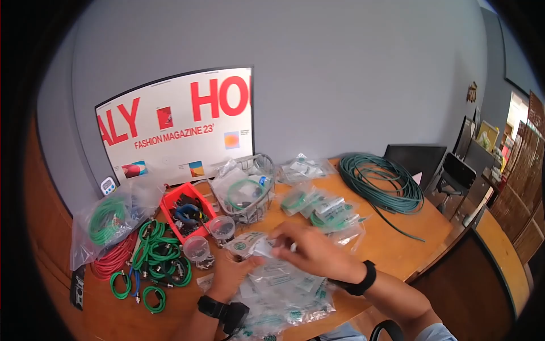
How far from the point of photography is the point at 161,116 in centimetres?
40.8

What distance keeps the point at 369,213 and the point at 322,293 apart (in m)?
0.311

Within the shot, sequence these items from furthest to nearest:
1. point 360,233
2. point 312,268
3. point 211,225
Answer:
1. point 360,233
2. point 211,225
3. point 312,268

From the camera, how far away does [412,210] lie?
1.851 feet

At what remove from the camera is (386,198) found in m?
0.584

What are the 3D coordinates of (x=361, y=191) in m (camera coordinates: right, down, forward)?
(0.265, 0.035, 0.605)

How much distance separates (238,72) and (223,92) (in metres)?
0.079

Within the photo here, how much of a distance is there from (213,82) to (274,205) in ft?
1.410

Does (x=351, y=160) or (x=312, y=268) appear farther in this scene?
(x=351, y=160)

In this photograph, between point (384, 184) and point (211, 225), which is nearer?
point (211, 225)

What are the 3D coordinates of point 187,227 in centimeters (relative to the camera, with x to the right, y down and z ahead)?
(-26.6, 11.9, 38.8)

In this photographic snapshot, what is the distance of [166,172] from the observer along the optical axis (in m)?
0.511

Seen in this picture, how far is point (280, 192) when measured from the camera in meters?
0.591

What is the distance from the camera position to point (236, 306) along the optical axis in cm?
26.0

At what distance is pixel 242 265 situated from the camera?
0.943 feet

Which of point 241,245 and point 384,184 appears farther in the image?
point 384,184

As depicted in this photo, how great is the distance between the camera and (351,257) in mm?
271

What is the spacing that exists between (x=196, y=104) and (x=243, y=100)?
0.152 m

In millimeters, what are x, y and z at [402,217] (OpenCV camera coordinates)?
(418, 131, 544)

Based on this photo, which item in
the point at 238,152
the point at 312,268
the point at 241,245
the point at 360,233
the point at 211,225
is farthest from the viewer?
the point at 238,152

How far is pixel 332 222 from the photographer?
426 millimetres

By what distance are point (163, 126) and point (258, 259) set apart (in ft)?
1.589

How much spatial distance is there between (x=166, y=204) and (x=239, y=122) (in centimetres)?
34.6
